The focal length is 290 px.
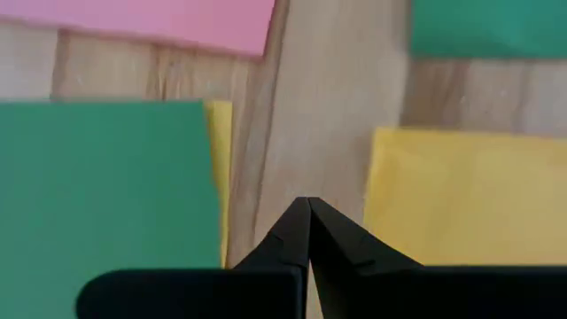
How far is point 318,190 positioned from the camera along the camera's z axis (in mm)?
173

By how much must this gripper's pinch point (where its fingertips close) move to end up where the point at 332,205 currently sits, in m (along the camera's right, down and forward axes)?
(0.018, 0.007, 0.062)

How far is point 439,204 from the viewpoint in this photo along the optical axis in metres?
0.162

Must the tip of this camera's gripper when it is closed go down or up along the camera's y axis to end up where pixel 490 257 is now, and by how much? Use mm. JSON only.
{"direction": "down", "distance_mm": 34}

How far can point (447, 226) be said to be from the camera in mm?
162

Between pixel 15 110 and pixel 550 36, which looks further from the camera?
pixel 15 110

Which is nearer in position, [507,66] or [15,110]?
[507,66]

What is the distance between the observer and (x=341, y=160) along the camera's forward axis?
17.1cm

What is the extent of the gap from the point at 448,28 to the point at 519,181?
0.307ft

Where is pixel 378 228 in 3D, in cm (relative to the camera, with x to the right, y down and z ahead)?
(5.4, 3.9, 16.7)

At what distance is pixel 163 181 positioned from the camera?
18.3 cm

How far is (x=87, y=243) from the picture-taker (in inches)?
7.51

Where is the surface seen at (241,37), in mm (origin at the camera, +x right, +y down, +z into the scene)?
(-28, -78, 179)

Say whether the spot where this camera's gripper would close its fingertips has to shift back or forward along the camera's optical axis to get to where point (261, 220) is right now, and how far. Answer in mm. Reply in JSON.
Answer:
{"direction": "forward", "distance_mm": 68}

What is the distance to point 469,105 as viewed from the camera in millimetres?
160

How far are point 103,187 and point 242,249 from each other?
10.2 cm

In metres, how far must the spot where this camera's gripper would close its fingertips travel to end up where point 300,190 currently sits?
0.065

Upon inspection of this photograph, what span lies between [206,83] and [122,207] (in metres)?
0.098

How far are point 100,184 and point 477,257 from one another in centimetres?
23.5

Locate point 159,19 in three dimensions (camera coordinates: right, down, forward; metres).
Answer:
(-0.083, -0.094, 0.187)

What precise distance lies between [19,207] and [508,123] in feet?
1.039

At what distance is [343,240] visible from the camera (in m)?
0.071

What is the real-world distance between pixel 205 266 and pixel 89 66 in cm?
15.8

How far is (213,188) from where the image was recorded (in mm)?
181
